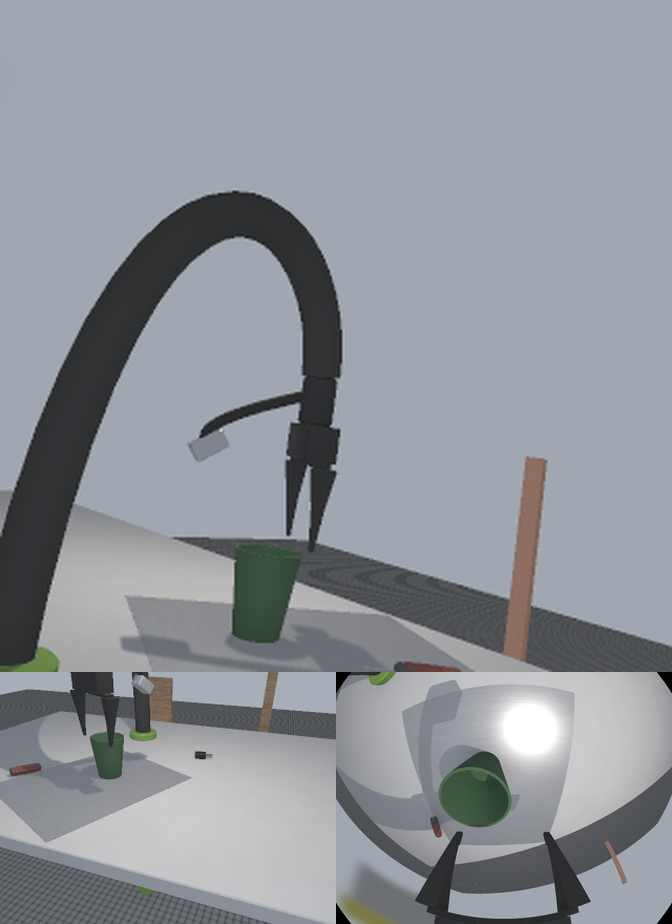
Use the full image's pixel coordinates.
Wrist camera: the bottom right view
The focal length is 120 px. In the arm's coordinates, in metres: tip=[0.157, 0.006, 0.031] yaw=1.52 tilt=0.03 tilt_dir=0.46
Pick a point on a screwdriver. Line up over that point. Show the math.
Screwdriver: at (436, 826)
Where the gripper would land: (502, 788)
Offset right in the picture: about -0.162 m
Offset up in the picture: about -0.092 m
Picture right, in the arm's axes = (cos(yaw), sin(yaw)) = (cos(1.52), sin(1.52)) = (0.051, 0.999)
Picture up, in the arm's axes = (-sin(yaw), cos(yaw)) = (-0.999, 0.051)
Move = offset right * picture right + offset up * picture up = -0.162 * (0.051, 0.999) + (-0.092) * (-0.999, 0.051) = (0.084, -0.167) m
Target = tip + move = (0.157, 0.006) + (0.084, -0.167) = (0.241, -0.161) m
Distance to move = sqrt(0.084^2 + (-0.167)^2) = 0.187 m
Lined up already (within 0.02 m)? 0.187 >= 0.02, so no
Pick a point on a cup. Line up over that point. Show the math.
Cup: at (476, 791)
Where the gripper would land: (502, 788)
Offset right in the picture: about -0.040 m
Offset up in the picture: about 0.017 m (measured in the arm's xy plane; from this camera angle, the point appears below the landing spot)
Picture right, in the arm's axes = (cos(yaw), sin(yaw)) = (cos(1.52), sin(1.52)) = (0.051, 0.999)
Picture up, in the arm's axes = (-sin(yaw), cos(yaw)) = (-0.999, 0.051)
Move = offset right * picture right + offset up * picture up = -0.040 * (0.051, 0.999) + 0.017 * (-0.999, 0.051) = (-0.019, -0.039) m
Target = tip + move = (0.157, 0.006) + (-0.019, -0.039) = (0.138, -0.033) m
Distance to move = sqrt((-0.019)^2 + (-0.039)^2) = 0.043 m
Lined up already (within 0.02 m)? 0.043 >= 0.02, so no
